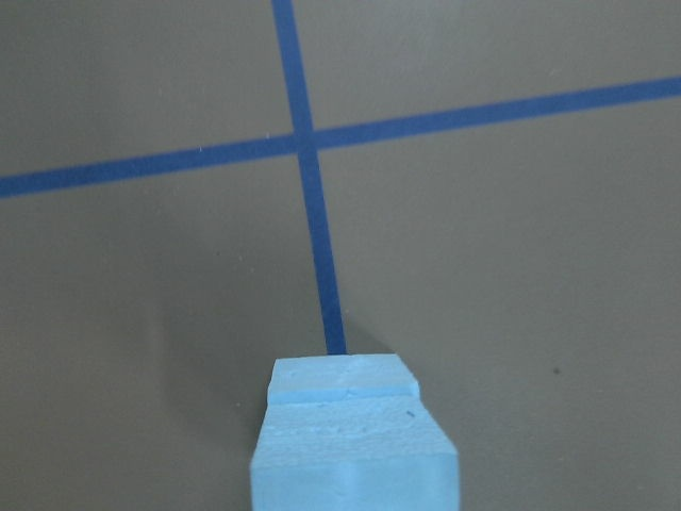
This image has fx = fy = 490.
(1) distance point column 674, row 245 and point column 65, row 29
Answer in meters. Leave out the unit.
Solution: 0.297
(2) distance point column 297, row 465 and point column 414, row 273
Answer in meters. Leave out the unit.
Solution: 0.125
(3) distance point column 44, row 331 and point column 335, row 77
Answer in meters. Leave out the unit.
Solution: 0.176
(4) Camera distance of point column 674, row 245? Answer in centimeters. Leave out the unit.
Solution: 23.4
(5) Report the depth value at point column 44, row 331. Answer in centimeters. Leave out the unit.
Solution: 22.4
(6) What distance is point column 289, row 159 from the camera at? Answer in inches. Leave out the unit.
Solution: 8.9
